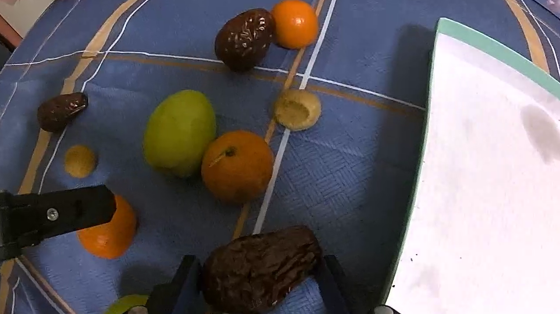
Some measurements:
- how long is the thing, the wrinkled brown fruit @ <249, 273>
- 52 mm or so.
